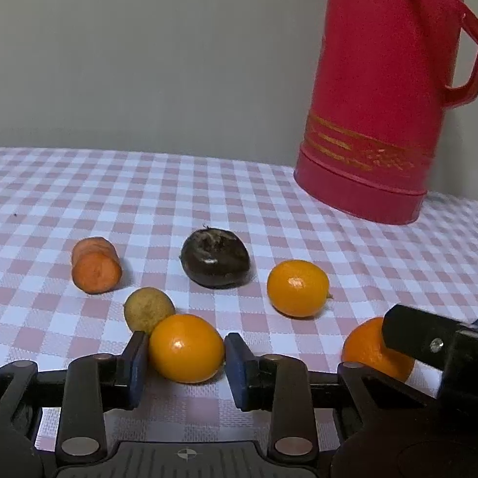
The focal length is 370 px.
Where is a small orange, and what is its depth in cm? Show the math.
Location: (297, 285)
Opposite edges: (297, 260), (297, 317)
Size in the image = 317 - 260 = 57 px
Actual size: about 3.2 cm
Depth = focal length * actual size / size in the image = 370 * 3.2 / 57 = 20.8 cm
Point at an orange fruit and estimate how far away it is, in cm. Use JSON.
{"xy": [186, 348], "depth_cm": 13.8}
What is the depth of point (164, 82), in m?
0.401
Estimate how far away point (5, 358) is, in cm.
15.9
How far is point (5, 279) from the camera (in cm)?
20.8
